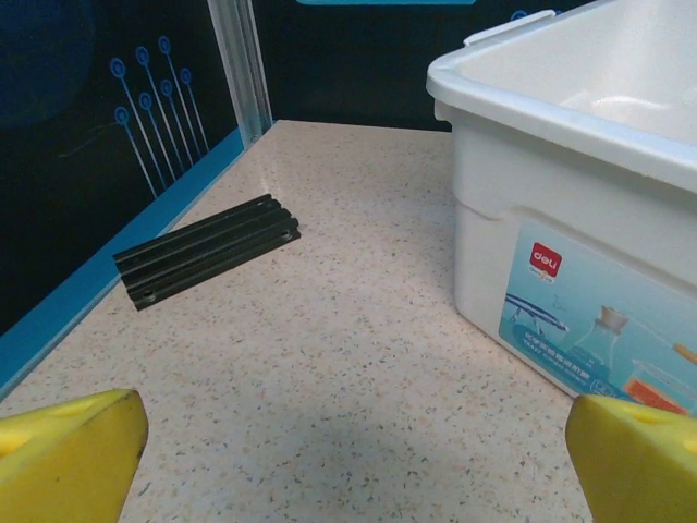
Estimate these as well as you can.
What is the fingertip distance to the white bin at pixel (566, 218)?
Distance is 141 mm.
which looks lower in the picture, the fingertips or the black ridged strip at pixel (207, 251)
In the picture, the fingertips appear lower than the black ridged strip at pixel (207, 251).
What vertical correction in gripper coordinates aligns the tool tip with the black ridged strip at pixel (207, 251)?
You'd move 85 mm down.
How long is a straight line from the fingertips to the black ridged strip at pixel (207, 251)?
301 mm from the fingertips.
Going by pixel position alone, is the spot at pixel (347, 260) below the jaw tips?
No.
